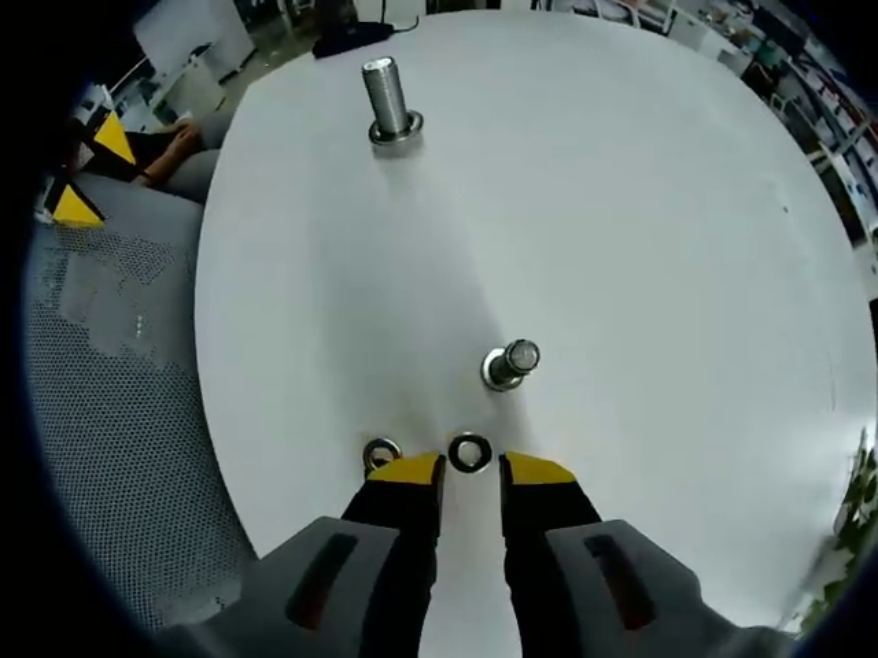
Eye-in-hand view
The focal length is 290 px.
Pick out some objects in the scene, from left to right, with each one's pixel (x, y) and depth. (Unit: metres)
1. metal ring: [376, 136]; 0.150 m
2. metal ring: [377, 443]; 0.124 m
3. silver metal bolt: [394, 122]; 0.140 m
4. metal ring: [486, 448]; 0.124 m
5. silver metal bolt: [502, 369]; 0.115 m

